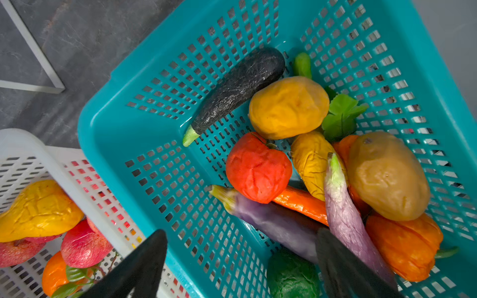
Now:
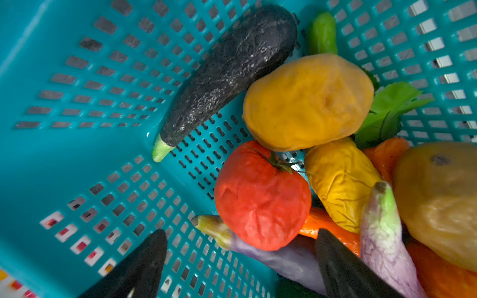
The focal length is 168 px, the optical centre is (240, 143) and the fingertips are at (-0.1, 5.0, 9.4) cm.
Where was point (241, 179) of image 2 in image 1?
[245, 149]
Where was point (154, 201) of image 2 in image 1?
[176, 176]
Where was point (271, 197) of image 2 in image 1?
[263, 160]
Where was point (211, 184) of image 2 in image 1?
[222, 167]
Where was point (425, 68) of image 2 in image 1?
[359, 87]
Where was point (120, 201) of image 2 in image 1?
[154, 169]
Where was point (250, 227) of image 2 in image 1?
[249, 181]
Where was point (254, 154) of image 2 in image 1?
[254, 137]
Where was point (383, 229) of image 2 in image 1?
[333, 184]
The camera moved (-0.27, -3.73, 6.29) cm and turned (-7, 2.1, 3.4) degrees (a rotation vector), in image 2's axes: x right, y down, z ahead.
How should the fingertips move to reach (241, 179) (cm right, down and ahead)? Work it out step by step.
Match in image 1: (245, 149)
Lens distortion: small
With the camera's turn undone = (245, 149) rotated by (7, -2.1, -3.4) degrees = (239, 128)
Shift in y = 128 − 179 = -51 px
Pixels from centre = 128 − 143 = -15 px
Depth = (focal length × move down − pixels from centre × move ahead) ÷ shift = (168 × (-3.73) − (-15) × 6.29) ÷ (-51) = (-626.64 − (-94.35)) ÷ (-51) = -532.29 ÷ (-51) = 10.4 cm
Right of the camera ≈ 0.1 cm
Down from the camera ≈ 2.1 cm
Offset = (right, down, depth) − fingertips = (0.1, 2.1, 10.4) − (-0.1, 5.0, 9.4) = (0.2, -2.9, 1.0) cm
Is that point where the fingertips would close? no
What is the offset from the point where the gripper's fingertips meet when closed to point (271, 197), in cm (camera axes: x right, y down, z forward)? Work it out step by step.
Match in image 1: (263, 160)
Lens distortion: small
With the camera's turn undone = (263, 160) rotated by (7, -2.1, -3.4) degrees = (257, 138)
Shift in y = 138 − 197 = -59 px
Pixels from centre = 138 − 143 = -5 px
Depth = (focal length × move down − pixels from centre × move ahead) ÷ shift = (168 × (-3.73) − (-5) × 6.29) ÷ (-59) = (-626.64 − (-31.45)) ÷ (-59) = -595.19 ÷ (-59) = 10.1 cm
Right of the camera ≈ 1.8 cm
Down from the camera ≈ 3.0 cm
Offset = (right, down, depth) − fingertips = (1.8, 3.0, 10.1) − (-0.1, 5.0, 9.4) = (1.9, -2.0, 0.7) cm
Is that point where the fingertips would close? maybe
